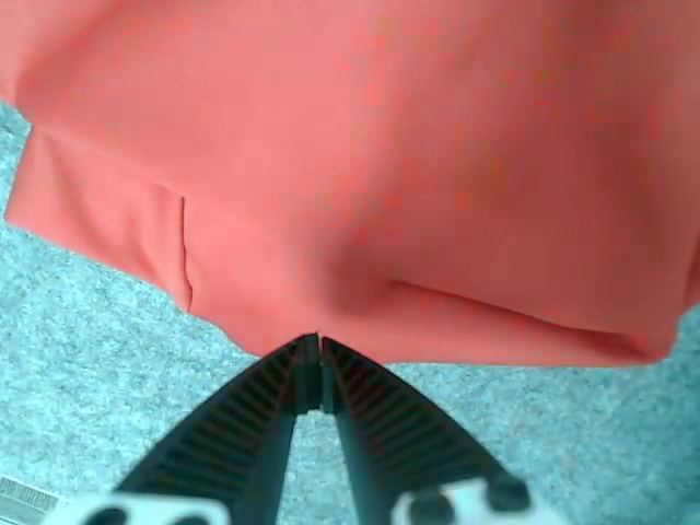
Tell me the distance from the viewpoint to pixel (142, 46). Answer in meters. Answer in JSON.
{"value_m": 0.124}
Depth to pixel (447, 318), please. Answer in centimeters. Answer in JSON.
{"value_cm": 13.8}
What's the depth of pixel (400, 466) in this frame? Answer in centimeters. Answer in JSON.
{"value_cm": 8.5}
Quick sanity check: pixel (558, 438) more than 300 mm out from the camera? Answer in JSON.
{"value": false}
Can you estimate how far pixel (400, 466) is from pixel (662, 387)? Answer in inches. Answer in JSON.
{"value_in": 7.0}
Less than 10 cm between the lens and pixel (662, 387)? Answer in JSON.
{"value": false}
